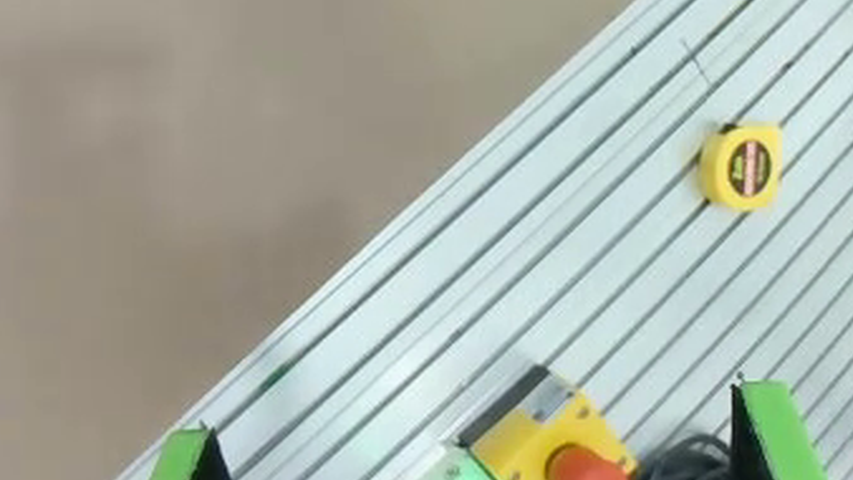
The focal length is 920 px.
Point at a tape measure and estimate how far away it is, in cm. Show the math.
Pixel: (743, 157)
Edges: (740, 125), (740, 210)
Span in pixels = 210 - 125 = 85 px
Actual span ≈ 5.9 cm
Distance = focal length · actual span / span in pixels = 920 · 5.9 / 85 = 63.9 cm
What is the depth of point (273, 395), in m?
0.53
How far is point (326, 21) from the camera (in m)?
0.37
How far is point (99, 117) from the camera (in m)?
0.34
